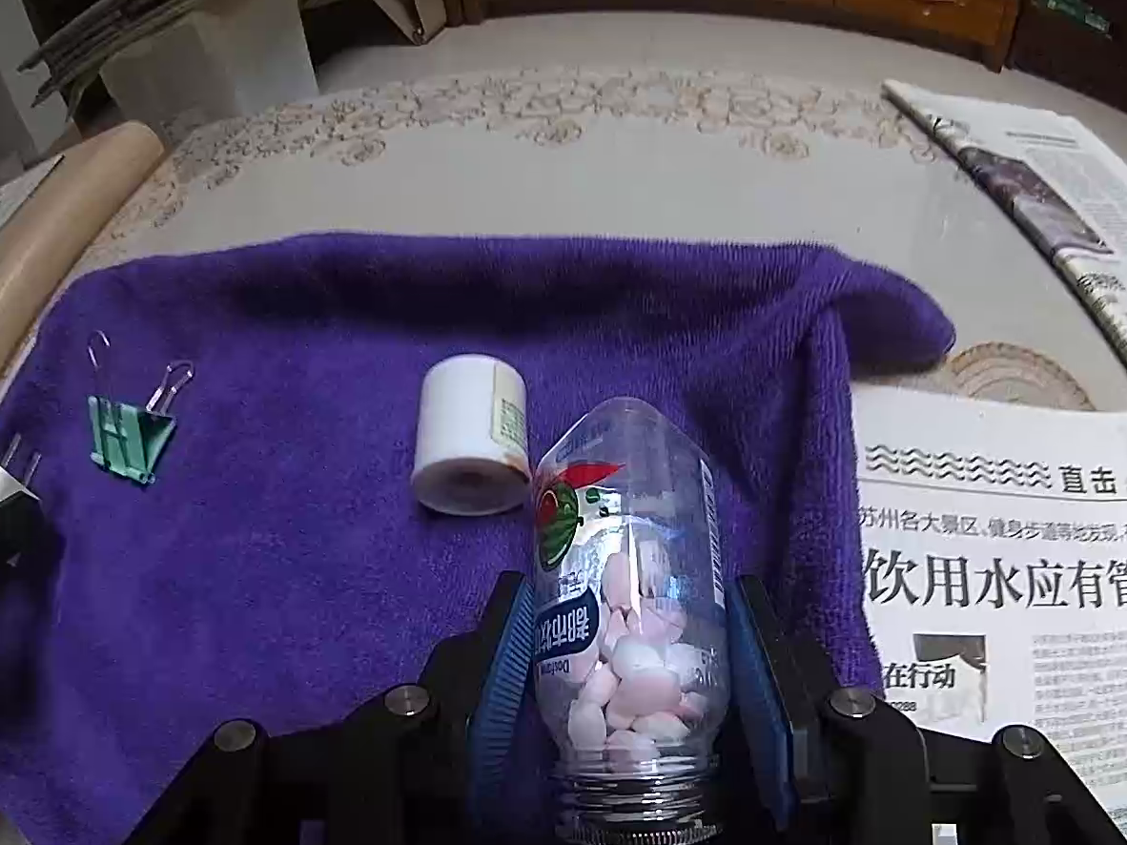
If you number the objects in this photo along a horizontal line so that the white cylinder at (473, 449) gets a smaller number than the clip, do you start counting from the left or right?
=> right
Should the camera swing left or right to bring the clip toward the centre of the view?
=> left
